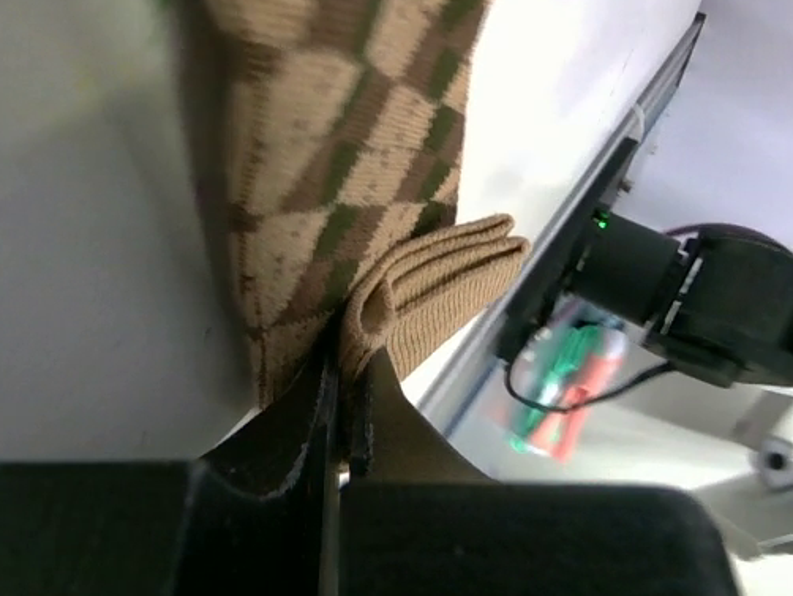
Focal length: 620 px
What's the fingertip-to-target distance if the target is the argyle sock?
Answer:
85 mm
